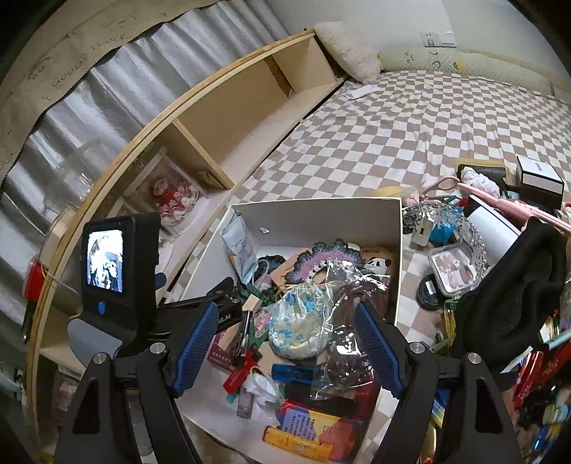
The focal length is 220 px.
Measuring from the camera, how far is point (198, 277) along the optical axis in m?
0.30

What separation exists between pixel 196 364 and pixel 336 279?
0.21 meters

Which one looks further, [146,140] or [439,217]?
[146,140]

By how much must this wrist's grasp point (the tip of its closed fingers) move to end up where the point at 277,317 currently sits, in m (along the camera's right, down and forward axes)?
(-0.014, 0.055, 0.141)

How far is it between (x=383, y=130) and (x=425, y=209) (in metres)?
0.34

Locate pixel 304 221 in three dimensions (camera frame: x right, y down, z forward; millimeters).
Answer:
(25, -35, 328)

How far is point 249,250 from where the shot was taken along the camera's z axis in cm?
37.1

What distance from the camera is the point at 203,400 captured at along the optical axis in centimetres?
26.1

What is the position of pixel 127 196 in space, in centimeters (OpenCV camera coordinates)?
(-41.3, -12.7, 44.8)

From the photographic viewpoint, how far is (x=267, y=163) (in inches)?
23.80

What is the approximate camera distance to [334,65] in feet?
2.39

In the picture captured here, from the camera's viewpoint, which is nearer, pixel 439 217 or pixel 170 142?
pixel 439 217

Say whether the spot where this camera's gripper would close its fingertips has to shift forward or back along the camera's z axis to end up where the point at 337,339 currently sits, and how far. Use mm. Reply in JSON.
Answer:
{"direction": "forward", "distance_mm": 79}

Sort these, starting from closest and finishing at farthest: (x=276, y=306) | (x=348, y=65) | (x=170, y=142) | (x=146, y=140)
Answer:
(x=276, y=306) < (x=146, y=140) < (x=170, y=142) < (x=348, y=65)

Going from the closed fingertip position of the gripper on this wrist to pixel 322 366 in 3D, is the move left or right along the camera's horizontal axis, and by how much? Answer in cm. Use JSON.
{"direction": "right", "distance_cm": 3.5}

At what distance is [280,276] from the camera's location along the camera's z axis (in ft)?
1.07

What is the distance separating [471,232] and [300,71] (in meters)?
0.99

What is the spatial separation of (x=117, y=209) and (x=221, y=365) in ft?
1.48

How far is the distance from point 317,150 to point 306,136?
0.10m

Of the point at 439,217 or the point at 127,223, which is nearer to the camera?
the point at 127,223

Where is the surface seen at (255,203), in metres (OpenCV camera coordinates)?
(-0.049, -0.063, 0.331)

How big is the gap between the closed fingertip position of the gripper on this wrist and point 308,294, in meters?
0.14

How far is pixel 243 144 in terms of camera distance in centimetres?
75.2

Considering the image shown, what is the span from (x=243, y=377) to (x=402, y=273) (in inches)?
10.59

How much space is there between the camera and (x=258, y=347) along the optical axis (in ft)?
0.88

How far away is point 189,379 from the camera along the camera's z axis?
64mm

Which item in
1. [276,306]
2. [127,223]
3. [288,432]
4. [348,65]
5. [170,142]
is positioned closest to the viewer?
[127,223]
